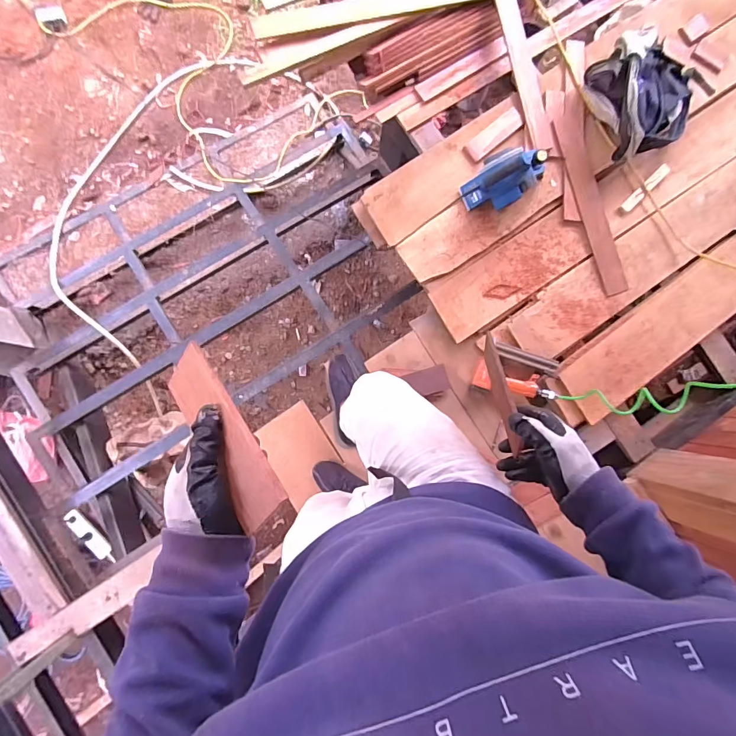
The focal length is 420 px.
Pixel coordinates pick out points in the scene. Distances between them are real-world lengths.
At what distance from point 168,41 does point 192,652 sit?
2.60m

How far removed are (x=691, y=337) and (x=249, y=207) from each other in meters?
1.75

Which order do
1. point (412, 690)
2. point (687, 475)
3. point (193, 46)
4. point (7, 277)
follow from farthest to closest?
point (193, 46) > point (7, 277) > point (687, 475) > point (412, 690)

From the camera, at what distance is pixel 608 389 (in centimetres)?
127.0

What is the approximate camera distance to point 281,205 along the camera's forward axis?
1970mm

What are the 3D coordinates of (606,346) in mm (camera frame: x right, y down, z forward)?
(746, -67, 1300)

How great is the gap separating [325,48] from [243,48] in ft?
3.42

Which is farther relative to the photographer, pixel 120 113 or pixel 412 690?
pixel 120 113

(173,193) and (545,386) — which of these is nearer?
(545,386)

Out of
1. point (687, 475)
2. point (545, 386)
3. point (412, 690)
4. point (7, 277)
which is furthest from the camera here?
point (7, 277)

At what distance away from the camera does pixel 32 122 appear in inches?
75.51

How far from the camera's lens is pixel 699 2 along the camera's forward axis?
138.9 centimetres

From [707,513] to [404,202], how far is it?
1133 millimetres

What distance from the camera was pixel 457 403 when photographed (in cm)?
126.4

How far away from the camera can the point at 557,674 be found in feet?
0.62

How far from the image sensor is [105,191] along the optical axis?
1.90 meters

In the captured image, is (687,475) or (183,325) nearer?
(687,475)

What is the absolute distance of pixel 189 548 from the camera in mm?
341

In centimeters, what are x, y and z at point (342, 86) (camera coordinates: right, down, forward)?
(-12.7, -139.1, 205.5)

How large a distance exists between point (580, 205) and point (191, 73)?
1.90 meters

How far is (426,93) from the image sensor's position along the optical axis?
54.50 inches

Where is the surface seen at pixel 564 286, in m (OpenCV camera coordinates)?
(0.618, -0.257, 1.307)

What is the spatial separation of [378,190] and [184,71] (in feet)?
4.79
